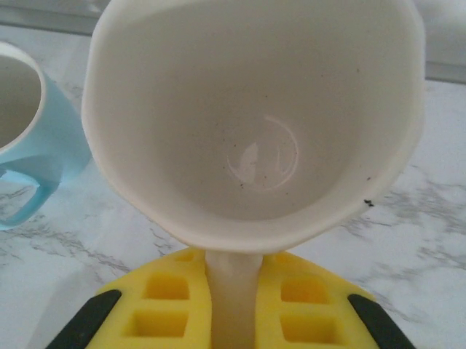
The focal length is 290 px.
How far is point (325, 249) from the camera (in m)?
0.267
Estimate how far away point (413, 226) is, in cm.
28.0
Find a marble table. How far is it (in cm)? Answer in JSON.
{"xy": [437, 218], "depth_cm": 28.5}
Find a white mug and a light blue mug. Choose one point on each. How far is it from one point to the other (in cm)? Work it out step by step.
White mug: pixel (255, 116), depth: about 13.1 cm
Light blue mug: pixel (29, 138), depth: about 17.0 cm
Gap in the image plane: about 13.3 cm
Depth gap = 17.0 - 13.1 = 3.9 cm
Distance = sqrt(gap in the image plane^2 + depth gap^2) = sqrt(13.3^2 + 3.9^2) = 13.9 cm
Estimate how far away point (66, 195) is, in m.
0.260
